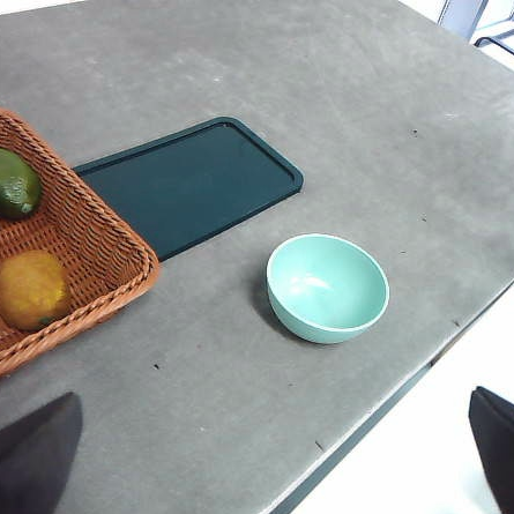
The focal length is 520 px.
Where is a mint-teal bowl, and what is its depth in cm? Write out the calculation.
Location: (327, 290)
Edge pixels: (328, 235), (328, 343)
Apparent size = 343 - 235 = 108 px
Actual size: about 11.1 cm
Distance = focal length * actual size / apparent size = 520 * 11.1 / 108 = 53.4 cm
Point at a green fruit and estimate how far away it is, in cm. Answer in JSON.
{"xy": [7, 180], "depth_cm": 49.1}
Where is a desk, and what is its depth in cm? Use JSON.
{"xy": [385, 116], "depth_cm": 81.3}
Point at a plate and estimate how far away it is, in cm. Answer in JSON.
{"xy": [190, 184], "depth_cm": 62.4}
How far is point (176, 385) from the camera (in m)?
0.46
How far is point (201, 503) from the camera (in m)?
0.40
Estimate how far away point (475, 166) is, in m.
0.77
